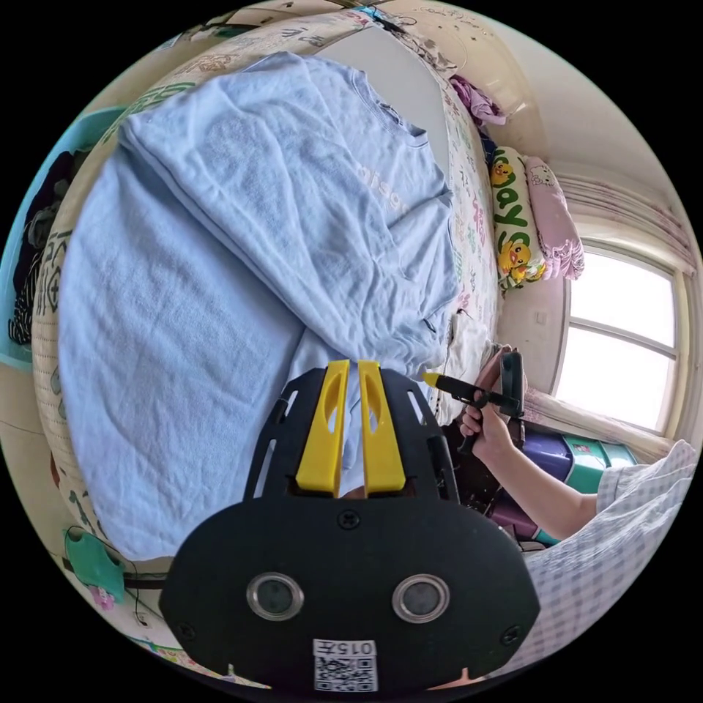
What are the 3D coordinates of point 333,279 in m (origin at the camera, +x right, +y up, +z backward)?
(-0.018, 0.072, -0.181)

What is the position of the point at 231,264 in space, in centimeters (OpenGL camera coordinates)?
(-9.1, 7.0, -12.9)

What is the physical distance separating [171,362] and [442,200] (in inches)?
19.92

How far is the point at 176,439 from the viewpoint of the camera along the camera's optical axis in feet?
0.402

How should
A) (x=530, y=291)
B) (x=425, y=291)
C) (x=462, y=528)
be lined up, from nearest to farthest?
(x=462, y=528) < (x=425, y=291) < (x=530, y=291)

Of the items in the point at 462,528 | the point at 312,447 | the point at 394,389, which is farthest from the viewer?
the point at 394,389

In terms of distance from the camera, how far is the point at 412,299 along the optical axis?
279mm

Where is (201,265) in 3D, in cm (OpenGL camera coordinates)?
(-10.8, 6.6, -11.4)

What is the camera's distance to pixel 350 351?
202mm

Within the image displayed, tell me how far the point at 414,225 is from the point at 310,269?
0.195 meters

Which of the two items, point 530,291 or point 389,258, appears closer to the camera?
point 389,258

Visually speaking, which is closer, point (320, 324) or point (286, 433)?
point (286, 433)

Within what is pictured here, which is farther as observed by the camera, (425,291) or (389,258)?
(425,291)

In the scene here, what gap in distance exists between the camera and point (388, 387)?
0.100m

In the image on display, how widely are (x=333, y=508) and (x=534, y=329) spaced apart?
189.5cm

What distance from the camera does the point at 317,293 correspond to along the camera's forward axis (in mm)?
172

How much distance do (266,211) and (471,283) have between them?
2.275 feet

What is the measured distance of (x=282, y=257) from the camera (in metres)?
0.153

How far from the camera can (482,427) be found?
29.3 cm

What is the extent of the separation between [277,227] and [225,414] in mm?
165

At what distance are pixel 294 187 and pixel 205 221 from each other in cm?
8.6

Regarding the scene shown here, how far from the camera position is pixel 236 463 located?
0.566 ft

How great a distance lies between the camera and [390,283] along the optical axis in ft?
0.795
